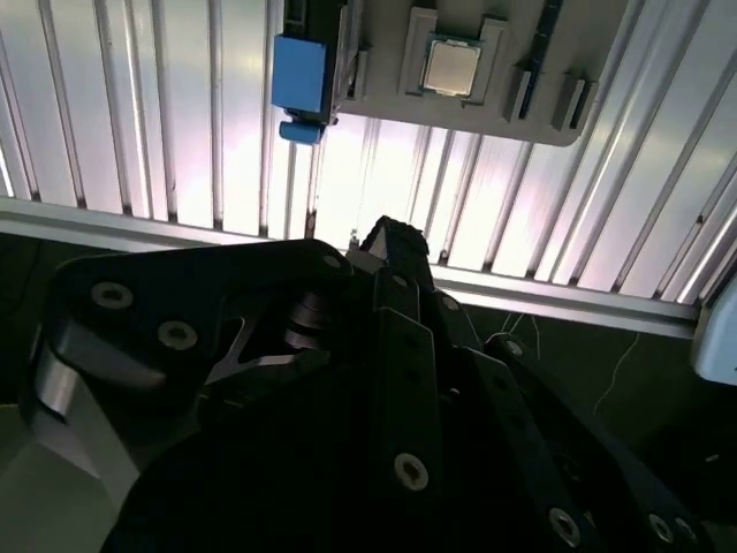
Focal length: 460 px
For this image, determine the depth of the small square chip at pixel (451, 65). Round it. 30 cm
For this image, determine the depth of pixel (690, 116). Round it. 33 cm
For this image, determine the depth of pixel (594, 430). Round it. 10 cm
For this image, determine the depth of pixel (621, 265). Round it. 40 cm
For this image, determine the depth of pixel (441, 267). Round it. 41 cm
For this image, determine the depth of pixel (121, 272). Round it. 8 cm
